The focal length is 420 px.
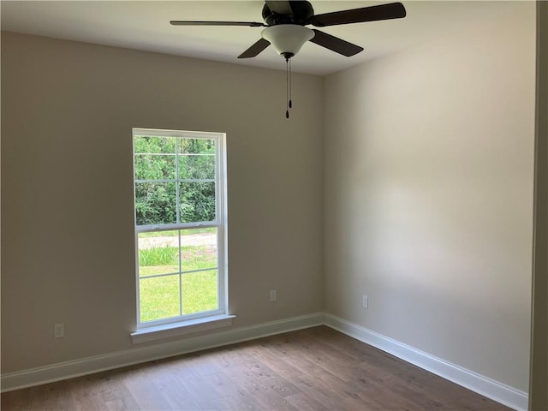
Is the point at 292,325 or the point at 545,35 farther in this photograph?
the point at 292,325

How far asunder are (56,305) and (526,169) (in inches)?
131

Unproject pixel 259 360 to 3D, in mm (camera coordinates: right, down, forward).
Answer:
(-123, 1269, 3441)

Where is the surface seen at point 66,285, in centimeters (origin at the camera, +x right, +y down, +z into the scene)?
(-155, 60, 312)

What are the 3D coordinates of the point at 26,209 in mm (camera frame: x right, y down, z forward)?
(-1751, 27, 2961)

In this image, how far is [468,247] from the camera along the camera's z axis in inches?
116

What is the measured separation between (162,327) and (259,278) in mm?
985

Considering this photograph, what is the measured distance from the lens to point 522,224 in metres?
2.60

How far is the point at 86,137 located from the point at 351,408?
105 inches

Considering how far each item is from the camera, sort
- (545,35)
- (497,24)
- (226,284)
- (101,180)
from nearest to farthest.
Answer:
(545,35) → (497,24) → (101,180) → (226,284)

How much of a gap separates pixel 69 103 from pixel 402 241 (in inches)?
111

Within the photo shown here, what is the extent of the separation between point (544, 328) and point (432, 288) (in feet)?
8.83

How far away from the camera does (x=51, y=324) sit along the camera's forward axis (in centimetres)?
309

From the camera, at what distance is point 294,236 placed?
4164mm

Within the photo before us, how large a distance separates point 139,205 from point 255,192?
3.45 feet

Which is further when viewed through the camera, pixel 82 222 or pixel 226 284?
pixel 226 284

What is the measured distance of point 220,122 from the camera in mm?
3705

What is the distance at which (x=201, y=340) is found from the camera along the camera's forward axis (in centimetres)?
367

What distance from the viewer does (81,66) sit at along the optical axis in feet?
10.3

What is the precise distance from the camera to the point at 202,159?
12.3 ft

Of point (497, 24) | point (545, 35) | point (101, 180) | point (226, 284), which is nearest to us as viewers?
point (545, 35)

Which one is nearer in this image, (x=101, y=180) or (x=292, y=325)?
(x=101, y=180)

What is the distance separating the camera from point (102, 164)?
321 cm
